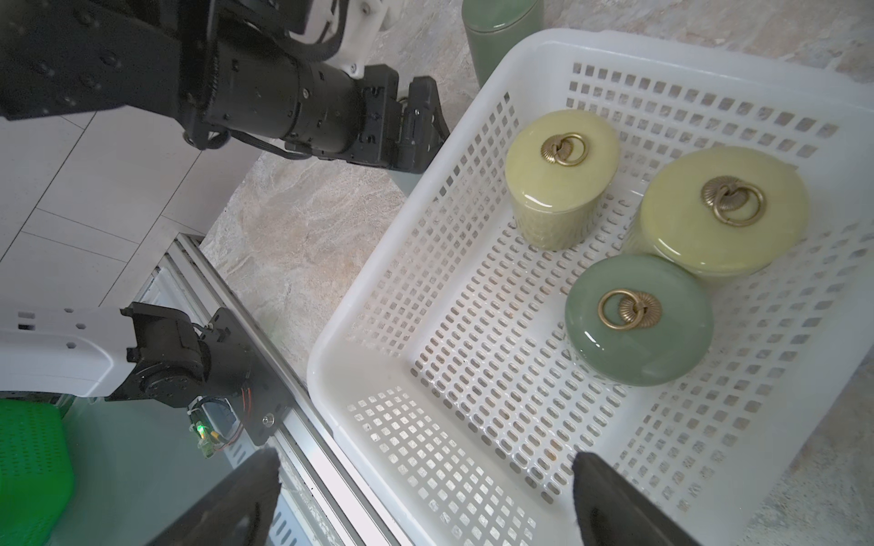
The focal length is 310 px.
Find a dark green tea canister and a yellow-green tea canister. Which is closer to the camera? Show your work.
Dark green tea canister: pixel (639, 321), depth ≈ 18.7 cm
Yellow-green tea canister: pixel (561, 180), depth ≈ 22.8 cm
Compare the depths: 18.7 < 22.8
Answer: dark green tea canister
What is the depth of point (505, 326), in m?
0.316
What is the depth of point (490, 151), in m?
0.288
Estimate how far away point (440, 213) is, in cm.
28.4
